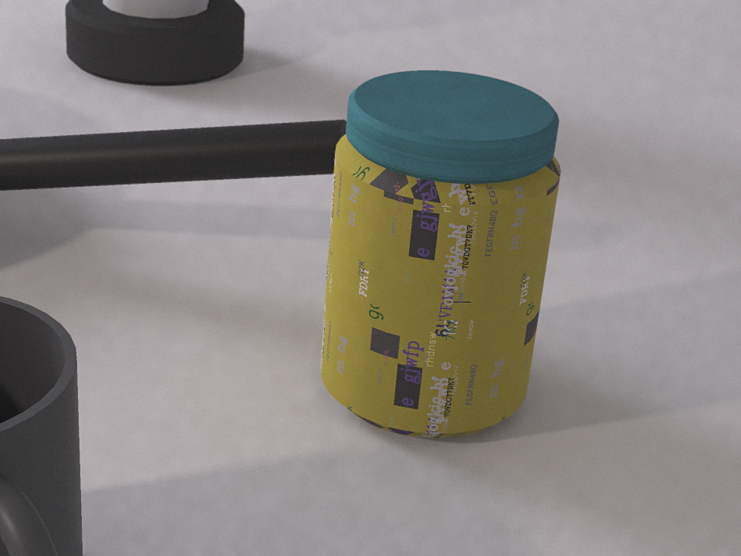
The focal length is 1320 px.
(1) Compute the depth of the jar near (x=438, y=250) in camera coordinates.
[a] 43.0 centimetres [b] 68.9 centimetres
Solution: [a] 43.0 centimetres
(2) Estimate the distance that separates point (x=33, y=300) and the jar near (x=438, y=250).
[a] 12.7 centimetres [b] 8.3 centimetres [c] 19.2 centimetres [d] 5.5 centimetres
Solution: [c] 19.2 centimetres
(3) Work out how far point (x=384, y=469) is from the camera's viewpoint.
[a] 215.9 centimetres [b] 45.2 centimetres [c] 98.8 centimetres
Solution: [b] 45.2 centimetres
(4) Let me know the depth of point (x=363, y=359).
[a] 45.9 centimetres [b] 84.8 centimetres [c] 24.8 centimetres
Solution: [a] 45.9 centimetres
